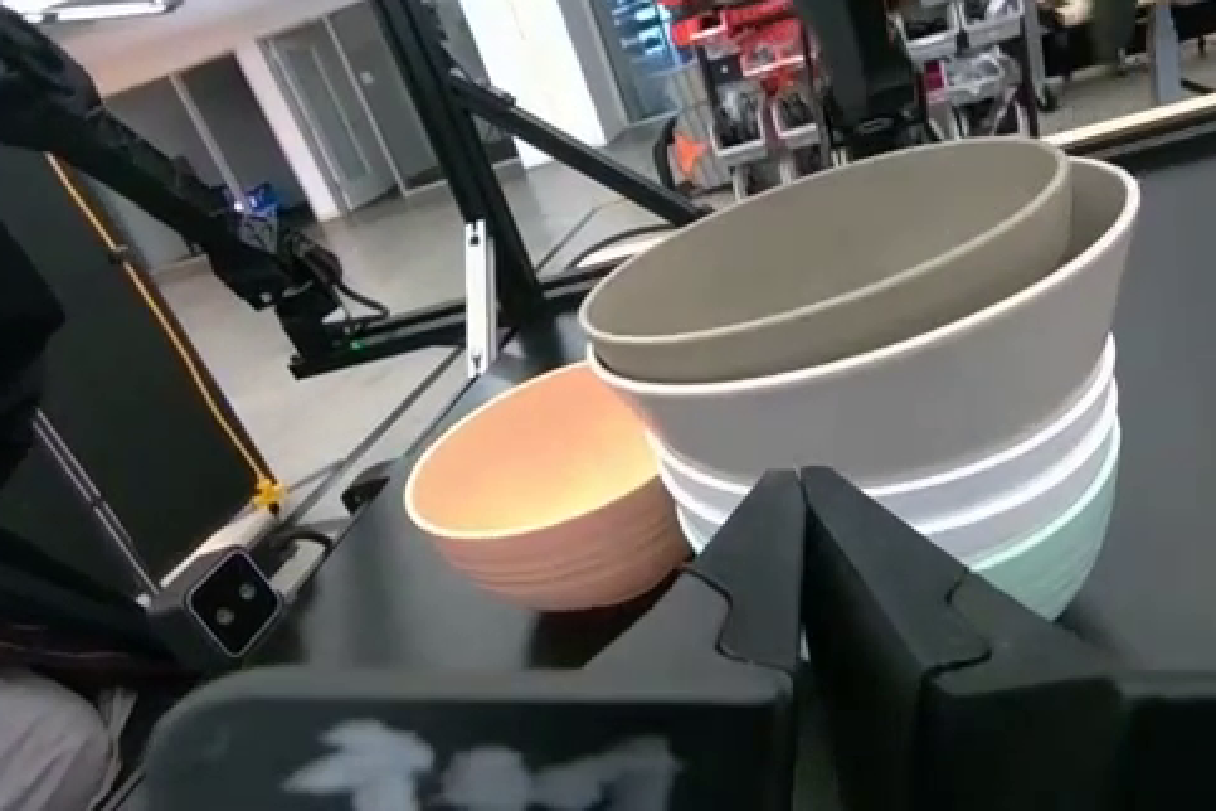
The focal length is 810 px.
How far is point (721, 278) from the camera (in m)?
0.309
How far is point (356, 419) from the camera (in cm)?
252.5
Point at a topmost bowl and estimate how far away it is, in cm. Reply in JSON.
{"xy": [872, 253], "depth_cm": 30.5}
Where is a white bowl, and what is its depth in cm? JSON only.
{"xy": [889, 416], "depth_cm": 18.8}
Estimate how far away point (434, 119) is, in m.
0.673
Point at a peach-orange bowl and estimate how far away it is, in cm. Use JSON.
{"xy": [537, 497], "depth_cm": 41.0}
